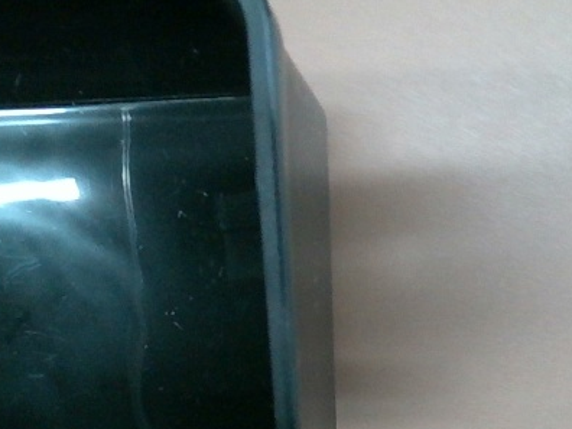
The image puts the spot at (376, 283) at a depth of twenty-five centimetres.
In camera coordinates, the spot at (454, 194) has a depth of twenty-four centimetres.
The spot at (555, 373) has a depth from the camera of twenty-three centimetres.
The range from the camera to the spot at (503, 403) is twenty-four centimetres.
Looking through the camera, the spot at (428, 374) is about twenty-five centimetres away.
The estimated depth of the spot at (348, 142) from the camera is twenty-five centimetres.
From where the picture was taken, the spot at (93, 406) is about twenty-six centimetres away.
